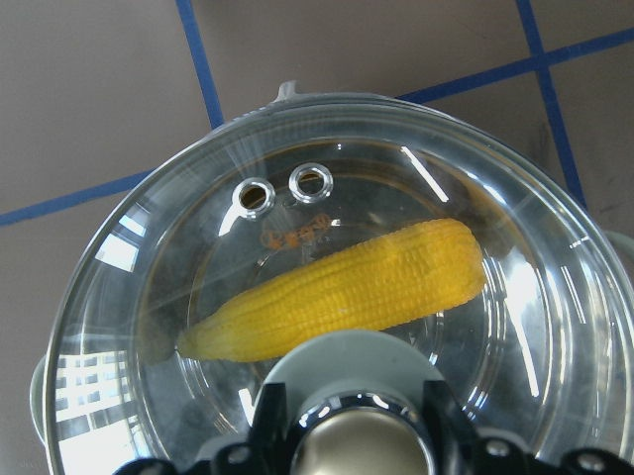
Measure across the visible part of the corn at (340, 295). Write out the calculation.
Real size ~ 17.2 cm
Opposite edges: (179, 348), (479, 251)
Size in pixels = sqrt((479 - 179)**2 + (348 - 251)**2) = 315 px
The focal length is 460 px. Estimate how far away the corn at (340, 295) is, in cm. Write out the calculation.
Depth = focal length * real size / size in pixels = 460 * 17.2 / 315 = 25.1 cm
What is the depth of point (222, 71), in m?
0.335
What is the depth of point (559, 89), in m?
0.331
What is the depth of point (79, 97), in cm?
33.7
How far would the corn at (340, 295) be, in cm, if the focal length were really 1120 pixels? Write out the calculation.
Depth = focal length * real size / size in pixels = 1120 * 17.2 / 315 = 61.2 cm
